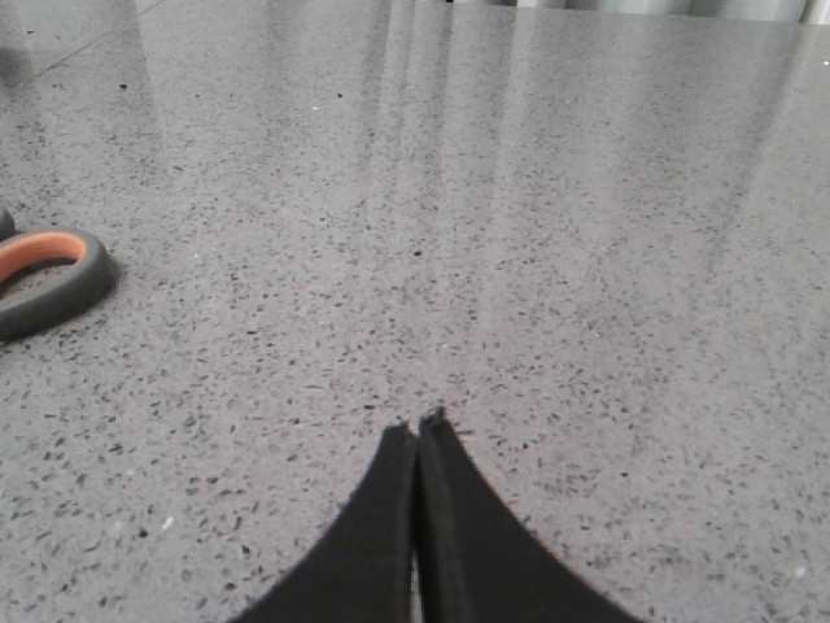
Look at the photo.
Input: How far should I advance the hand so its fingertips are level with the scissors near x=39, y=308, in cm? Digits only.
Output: 8.9
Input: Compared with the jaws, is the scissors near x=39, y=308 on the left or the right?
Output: left
